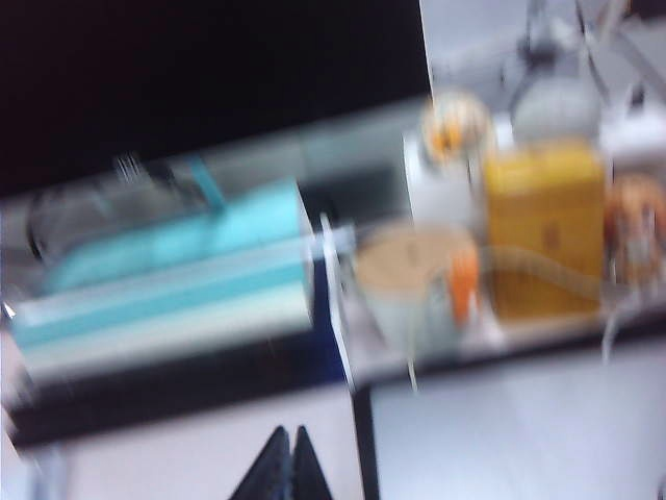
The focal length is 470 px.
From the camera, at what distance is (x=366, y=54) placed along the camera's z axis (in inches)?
15.75

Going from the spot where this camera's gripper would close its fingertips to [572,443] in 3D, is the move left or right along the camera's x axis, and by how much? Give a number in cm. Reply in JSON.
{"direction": "right", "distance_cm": 15.3}

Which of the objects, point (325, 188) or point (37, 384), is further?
point (325, 188)

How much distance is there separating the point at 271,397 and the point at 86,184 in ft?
0.805

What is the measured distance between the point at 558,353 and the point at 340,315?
179 millimetres

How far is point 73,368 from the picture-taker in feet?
1.359

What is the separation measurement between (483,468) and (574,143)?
0.888 feet

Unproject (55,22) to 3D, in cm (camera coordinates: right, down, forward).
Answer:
(-21.5, -17.2, 36.0)

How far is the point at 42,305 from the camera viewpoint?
41.4 centimetres

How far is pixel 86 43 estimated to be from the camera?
0.369 metres

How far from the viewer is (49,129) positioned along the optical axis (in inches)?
15.48

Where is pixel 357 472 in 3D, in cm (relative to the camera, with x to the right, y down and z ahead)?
(1.3, 15.5, 32.9)

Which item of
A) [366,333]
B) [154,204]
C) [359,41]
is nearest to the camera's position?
[359,41]

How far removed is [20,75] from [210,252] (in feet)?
0.668

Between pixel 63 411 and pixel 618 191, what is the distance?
1.636 ft

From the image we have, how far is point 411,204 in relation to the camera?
45.0 cm

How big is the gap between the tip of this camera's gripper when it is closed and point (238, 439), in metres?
0.310

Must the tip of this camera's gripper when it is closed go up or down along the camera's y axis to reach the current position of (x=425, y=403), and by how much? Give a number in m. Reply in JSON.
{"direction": "down", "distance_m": 0.074}

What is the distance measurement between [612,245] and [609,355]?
0.350ft

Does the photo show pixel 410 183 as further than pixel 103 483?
Yes

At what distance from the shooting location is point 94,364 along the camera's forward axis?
1.356ft

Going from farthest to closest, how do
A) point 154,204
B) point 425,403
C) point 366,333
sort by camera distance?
point 154,204 → point 366,333 → point 425,403

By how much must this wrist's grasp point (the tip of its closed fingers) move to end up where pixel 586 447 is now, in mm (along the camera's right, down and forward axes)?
(160, 84, 194)

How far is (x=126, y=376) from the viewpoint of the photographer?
0.405m

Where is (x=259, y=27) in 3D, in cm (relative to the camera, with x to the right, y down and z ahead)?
(-6.3, -17.7, 38.0)

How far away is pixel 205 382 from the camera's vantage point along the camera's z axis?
40.4cm
